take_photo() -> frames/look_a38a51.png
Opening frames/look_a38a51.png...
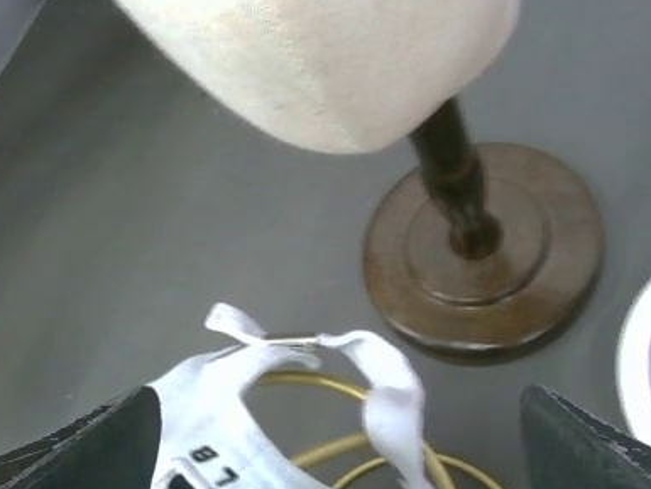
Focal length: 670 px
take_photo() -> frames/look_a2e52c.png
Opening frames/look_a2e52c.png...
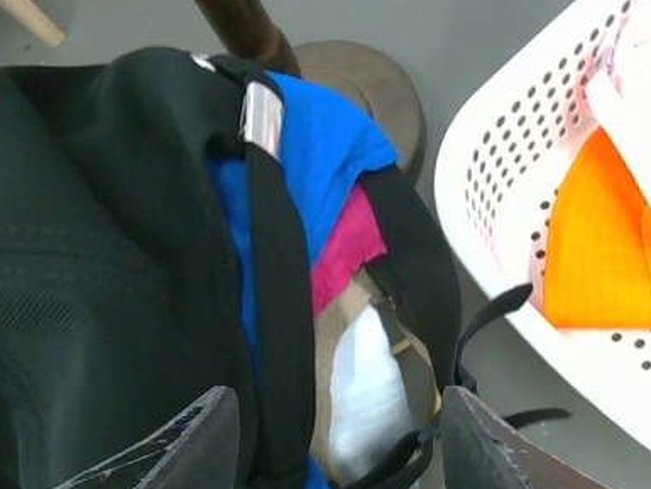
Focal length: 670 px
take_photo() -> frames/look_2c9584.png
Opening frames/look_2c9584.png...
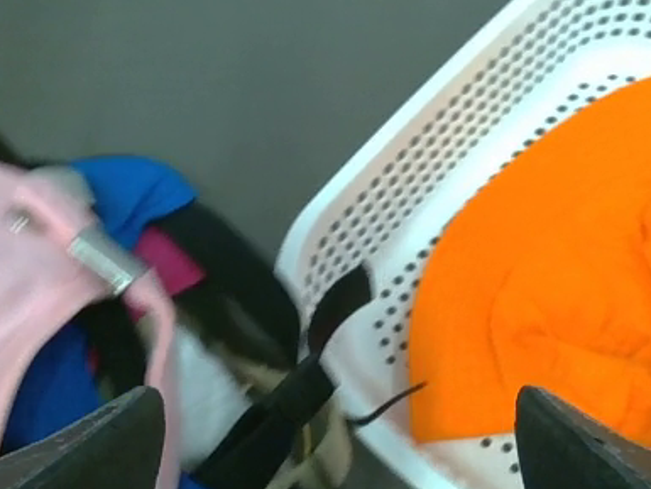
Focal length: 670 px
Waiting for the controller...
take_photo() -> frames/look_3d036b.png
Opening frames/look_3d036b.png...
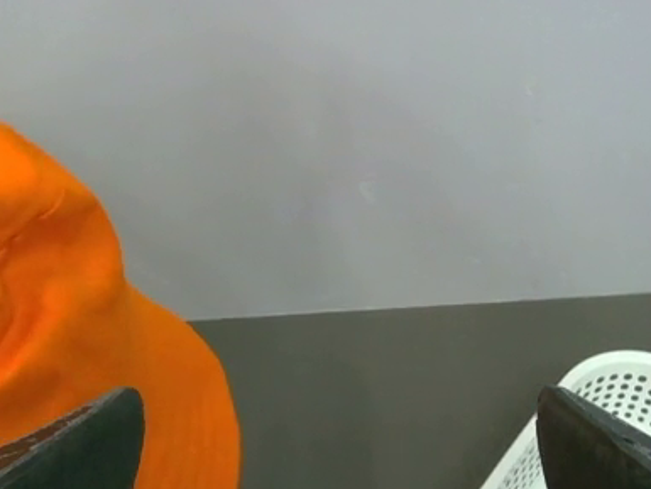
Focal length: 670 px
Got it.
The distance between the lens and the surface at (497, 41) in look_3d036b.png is 484 mm.
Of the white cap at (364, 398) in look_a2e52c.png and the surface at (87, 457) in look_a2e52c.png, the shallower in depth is the surface at (87, 457) in look_a2e52c.png.
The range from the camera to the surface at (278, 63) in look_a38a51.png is 159 mm.
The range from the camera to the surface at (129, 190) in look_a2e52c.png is 175 mm.
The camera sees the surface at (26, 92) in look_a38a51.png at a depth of 734 mm.
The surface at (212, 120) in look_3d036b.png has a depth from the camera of 536 mm.
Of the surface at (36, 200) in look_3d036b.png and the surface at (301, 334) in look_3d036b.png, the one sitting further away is the surface at (301, 334) in look_3d036b.png.
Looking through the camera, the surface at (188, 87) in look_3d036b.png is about 513 mm away.
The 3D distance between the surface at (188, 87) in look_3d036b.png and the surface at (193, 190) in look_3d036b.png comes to 103 mm.
